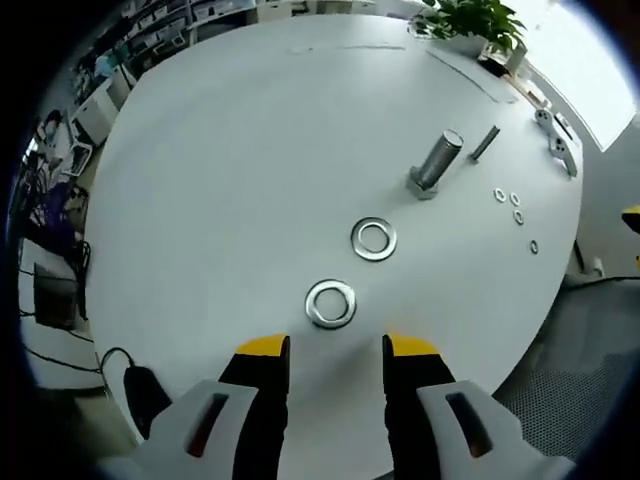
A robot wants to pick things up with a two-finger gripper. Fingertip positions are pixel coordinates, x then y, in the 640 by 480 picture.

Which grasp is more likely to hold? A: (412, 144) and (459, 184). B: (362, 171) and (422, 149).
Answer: A

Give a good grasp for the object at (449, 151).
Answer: [[424, 138], [454, 190]]

